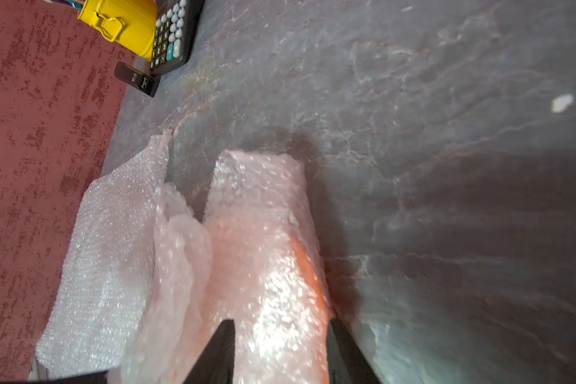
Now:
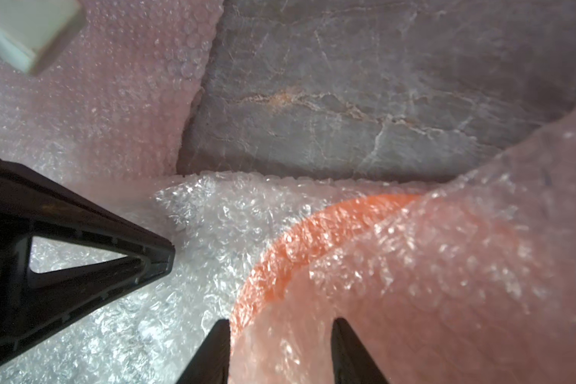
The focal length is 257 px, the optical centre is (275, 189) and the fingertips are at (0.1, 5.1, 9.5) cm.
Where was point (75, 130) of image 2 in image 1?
[118, 253]
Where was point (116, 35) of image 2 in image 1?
[127, 195]
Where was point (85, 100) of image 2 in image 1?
[121, 235]
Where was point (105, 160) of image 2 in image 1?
[131, 263]
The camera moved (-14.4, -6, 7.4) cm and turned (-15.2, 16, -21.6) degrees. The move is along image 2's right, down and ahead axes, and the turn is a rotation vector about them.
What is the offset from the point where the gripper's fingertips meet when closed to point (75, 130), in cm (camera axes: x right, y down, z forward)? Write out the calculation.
In image 1: (118, 253)
Lens distortion: small
Corrected for the turn = (118, 253) rotated by (15.2, -16, 21.6) degrees = (-7, 98)
Disparity in x = -7 − 75 = -82 px
Pixels from centre = -7 − 275 = -282 px
Depth = (focal length × move right − pixels from centre × move ahead) ÷ disparity = (257 × (-14.4) − (-282) × 7.4) ÷ (-82) = (-3700.8 − (-2086.8)) ÷ (-82) = -1614 ÷ (-82) = 19.7 cm
Right of the camera ≈ -15.4 cm
Down from the camera ≈ -4.2 cm
Offset = (right, down, depth) − fingertips = (-15.4, -4.2, 19.7) − (0.1, 5.1, 9.5) = (-15.5, -9.3, 10.2) cm
Is that point where the fingertips would close? no
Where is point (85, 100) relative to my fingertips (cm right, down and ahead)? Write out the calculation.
In image 1: (121, 235)
Lens distortion: small
Corrected for the turn = (121, 235) rotated by (15.2, -16, 21.6) degrees = (2, 77)
Disparity in x = 2 − 85 = -83 px
Pixels from centre = 2 − 275 = -273 px
Depth = (focal length × move right − pixels from centre × move ahead) ÷ disparity = (257 × (-14.4) − (-273) × 7.4) ÷ (-83) = (-3700.8 − (-2020.2)) ÷ (-83) = -1680.6 ÷ (-83) = 20.2 cm
Right of the camera ≈ -15.0 cm
Down from the camera ≈ -6.6 cm
Offset = (right, down, depth) − fingertips = (-15.0, -6.6, 20.2) − (0.1, 5.1, 9.5) = (-15.1, -11.7, 10.7) cm
Is that point where the fingertips would close? no
